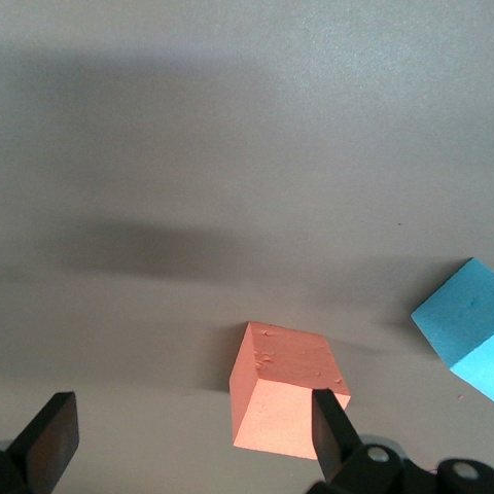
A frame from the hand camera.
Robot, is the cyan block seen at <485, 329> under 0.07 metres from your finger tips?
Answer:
no
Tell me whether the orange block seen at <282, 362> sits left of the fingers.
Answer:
no
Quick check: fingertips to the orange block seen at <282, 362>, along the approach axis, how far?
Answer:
91 millimetres
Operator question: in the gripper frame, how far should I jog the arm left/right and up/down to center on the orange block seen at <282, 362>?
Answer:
right by 51 millimetres / down by 25 millimetres
